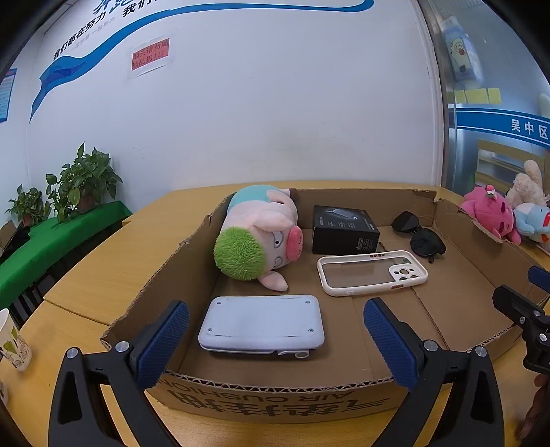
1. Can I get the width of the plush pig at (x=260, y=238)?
9.8cm
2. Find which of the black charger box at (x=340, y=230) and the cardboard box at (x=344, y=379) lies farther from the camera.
the black charger box
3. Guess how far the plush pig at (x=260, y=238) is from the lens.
22.7cm
